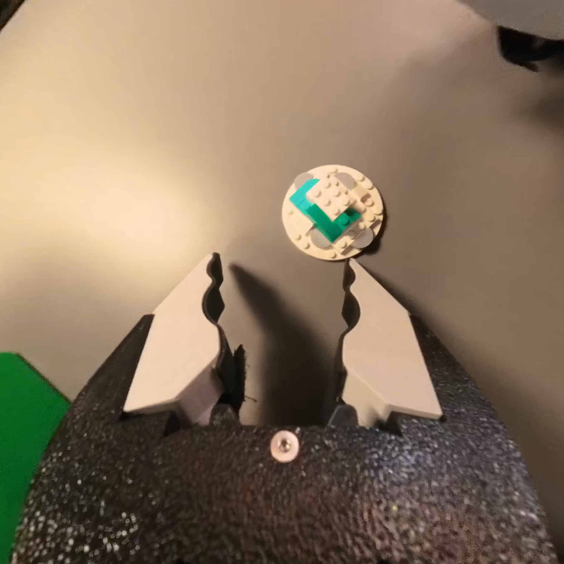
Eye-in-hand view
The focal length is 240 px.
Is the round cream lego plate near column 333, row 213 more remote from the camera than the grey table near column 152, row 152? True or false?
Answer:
false
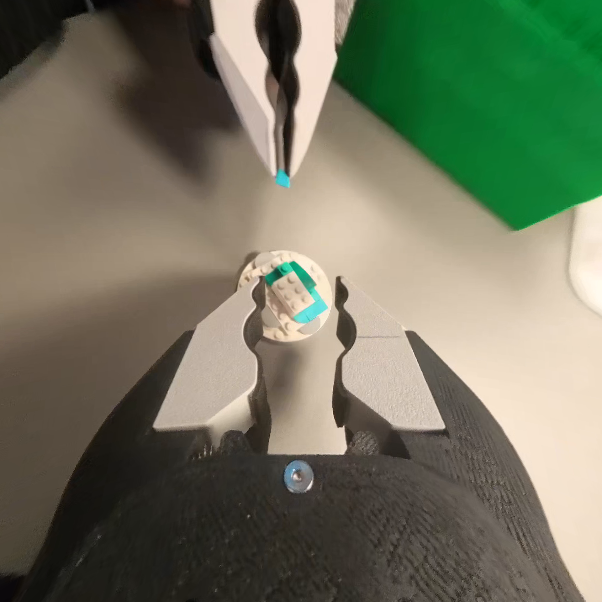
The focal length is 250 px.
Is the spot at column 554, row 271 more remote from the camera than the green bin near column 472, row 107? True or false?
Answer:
true
